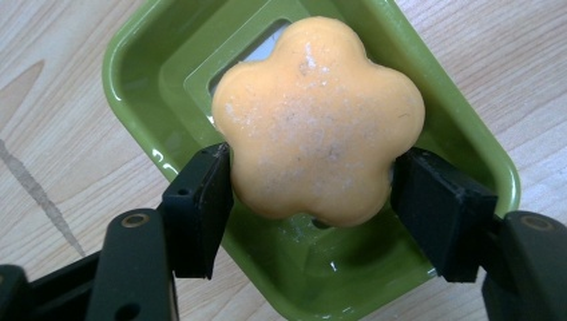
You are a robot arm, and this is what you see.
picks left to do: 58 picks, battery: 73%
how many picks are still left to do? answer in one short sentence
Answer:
there are 58 picks left to do.
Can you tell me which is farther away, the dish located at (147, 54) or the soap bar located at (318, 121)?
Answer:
dish
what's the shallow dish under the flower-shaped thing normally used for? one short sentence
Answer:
it's normally used for holding small items such as soap.
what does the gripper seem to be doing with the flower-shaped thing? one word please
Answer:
grasping
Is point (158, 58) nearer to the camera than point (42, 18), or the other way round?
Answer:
point (158, 58)
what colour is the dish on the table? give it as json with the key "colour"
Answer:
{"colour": "green"}
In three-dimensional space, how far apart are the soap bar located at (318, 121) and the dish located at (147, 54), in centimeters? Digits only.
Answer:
7.2
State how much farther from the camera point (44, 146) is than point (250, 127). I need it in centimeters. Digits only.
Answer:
7.4
